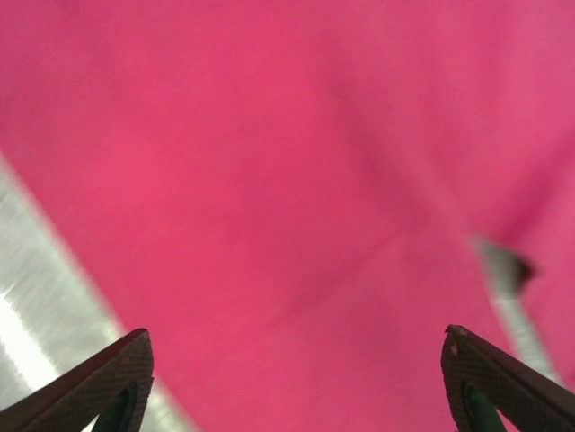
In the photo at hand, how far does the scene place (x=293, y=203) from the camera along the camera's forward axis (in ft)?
0.75

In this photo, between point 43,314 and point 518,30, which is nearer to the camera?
point 43,314

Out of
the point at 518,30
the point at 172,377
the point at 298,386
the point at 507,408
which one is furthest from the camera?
the point at 518,30

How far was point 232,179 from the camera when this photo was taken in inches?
8.51

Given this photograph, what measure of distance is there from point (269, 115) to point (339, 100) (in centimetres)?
5.1

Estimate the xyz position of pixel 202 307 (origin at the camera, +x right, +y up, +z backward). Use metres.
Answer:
(-0.053, -0.054, -0.210)

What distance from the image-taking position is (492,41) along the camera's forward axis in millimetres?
285

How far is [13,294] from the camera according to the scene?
17.9cm

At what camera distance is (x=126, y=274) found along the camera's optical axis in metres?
0.20

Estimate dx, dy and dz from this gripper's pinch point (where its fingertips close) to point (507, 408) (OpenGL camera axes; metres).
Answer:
(0.039, -0.002, 0.028)

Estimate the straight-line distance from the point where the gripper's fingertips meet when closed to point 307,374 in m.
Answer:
0.15

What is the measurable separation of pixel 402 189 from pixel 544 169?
14.8 cm

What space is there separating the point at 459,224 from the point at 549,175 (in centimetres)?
10.9

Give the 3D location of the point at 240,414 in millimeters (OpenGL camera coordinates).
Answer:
(-32, -122, -216)

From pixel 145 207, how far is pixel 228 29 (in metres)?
0.12

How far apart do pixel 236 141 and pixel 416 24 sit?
0.544ft

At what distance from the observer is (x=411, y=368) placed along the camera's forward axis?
257mm

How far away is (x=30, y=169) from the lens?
182 mm

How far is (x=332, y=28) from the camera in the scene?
0.785 feet

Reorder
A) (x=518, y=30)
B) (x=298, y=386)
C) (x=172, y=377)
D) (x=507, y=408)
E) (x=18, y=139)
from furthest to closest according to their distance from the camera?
1. (x=518, y=30)
2. (x=298, y=386)
3. (x=172, y=377)
4. (x=18, y=139)
5. (x=507, y=408)

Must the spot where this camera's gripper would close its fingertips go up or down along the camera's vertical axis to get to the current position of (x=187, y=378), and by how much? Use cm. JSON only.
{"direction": "down", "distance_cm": 6.0}

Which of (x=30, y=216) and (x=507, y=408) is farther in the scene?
(x=30, y=216)

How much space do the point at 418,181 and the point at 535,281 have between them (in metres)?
0.15

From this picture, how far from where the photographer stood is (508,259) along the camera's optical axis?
0.29 m

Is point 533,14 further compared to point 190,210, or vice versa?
point 533,14

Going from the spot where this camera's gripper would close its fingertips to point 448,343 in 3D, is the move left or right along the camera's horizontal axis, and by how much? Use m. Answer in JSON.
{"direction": "right", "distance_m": 0.039}

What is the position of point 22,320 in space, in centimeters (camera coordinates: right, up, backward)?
(-13.9, -5.3, -18.0)
